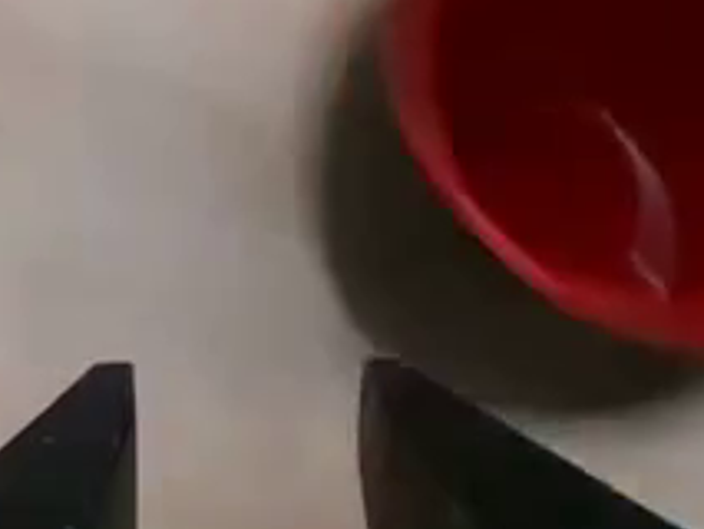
Guess how far the point at (173,477) is from the lens. In meters, please. Number only. 0.250
How far into the scene is the point at (355,256), counting from the camera? In meters, please. Number only. 0.267
distance from camera to the point at (209,57)? In meters, please. Number only. 0.275
How far away from the viewer does the point at (659,434) sit? In meters, please. Number only. 0.264
how far between the point at (209,57) and the point at (173,477)
In meters, please. Number only. 0.106
how far the point at (355,256) from the point at (11,233)
In meters, please. Number only. 0.085
Using depth, how far is the point at (223,28) from the point at (659,434)? In meters, please. Number only. 0.144
